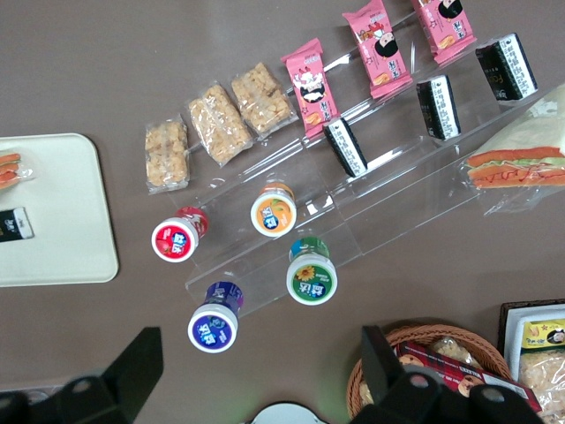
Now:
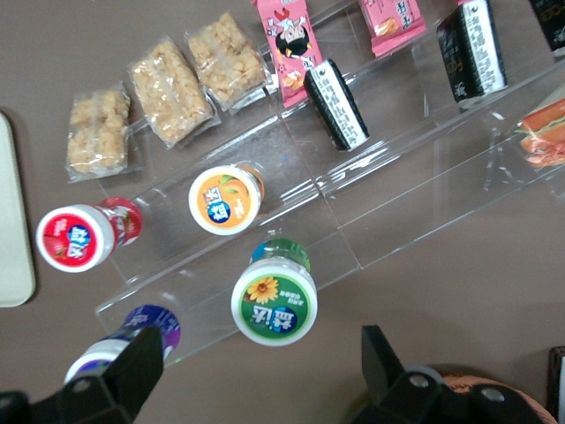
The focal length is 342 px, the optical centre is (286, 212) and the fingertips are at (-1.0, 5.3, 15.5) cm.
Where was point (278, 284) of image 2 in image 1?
[314, 270]
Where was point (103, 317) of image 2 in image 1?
[190, 290]
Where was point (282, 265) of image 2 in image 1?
[316, 258]
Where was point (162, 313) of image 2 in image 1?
[232, 286]
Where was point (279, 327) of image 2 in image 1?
[315, 294]
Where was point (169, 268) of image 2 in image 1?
[234, 257]
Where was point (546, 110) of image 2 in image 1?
[481, 156]
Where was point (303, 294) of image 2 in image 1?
[329, 275]
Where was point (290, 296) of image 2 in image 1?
[321, 276]
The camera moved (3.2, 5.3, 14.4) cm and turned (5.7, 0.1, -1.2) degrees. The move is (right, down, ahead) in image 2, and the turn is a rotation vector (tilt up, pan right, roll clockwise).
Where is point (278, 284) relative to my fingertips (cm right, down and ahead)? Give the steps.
Match in image 1: (314, 270)
Lens distortion: small
Corrected for the turn = (314, 270) rotated by (-5.7, -0.1, 1.2) degrees = (312, 306)
Shift in x = 312 − 278 = 34 px
Pixels from centre = 312 − 286 = 26 px
Depth = (focal length × move right − pixels from centre × move ahead) ÷ shift = (342 × 3.2 − 26 × 14.4) ÷ 34 = (1094.4 − 374.4) ÷ 34 = 720 ÷ 34 = 21.2 cm
Right of the camera = (x − centre x) × depth ÷ focal length = (278 − 286) × 21.2 ÷ 342 = -0.5 cm
Down from the camera = (y − centre y) × depth ÷ focal length = (284 − 212) × 21.2 ÷ 342 = 4.5 cm
From the fingertips = (right, down, depth) − fingertips = (-0.5, 4.5, 21.2) − (-1.0, 5.3, 15.5) = (0.5, -0.8, 5.7) cm
Would the fingertips close on that exact spot? no
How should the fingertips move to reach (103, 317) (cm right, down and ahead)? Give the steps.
Match in image 1: (190, 290)
Lens distortion: small
Corrected for the turn = (190, 290) rotated by (-5.7, -0.1, 1.2) degrees = (185, 325)
Shift in x = 185 − 103 = 82 px
Pixels from centre = 185 − 286 = -101 px
Depth = (focal length × move right − pixels from centre × move ahead) ÷ shift = (342 × 3.2 − (-101) × 14.4) ÷ 82 = (1094.4 − (-1454.4)) ÷ 82 = 2548.8 ÷ 82 = 31.1 cm
Right of the camera ≈ -16.9 cm
Down from the camera ≈ 9.7 cm
From the fingertips = (right, down, depth) − fingertips = (-16.9, 9.7, 31.1) − (-1.0, 5.3, 15.5) = (-15.9, 4.4, 15.6) cm
Would the fingertips close on that exact spot? no
